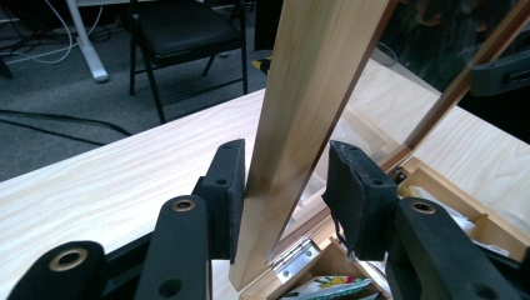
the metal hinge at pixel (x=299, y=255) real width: 0.016 meters
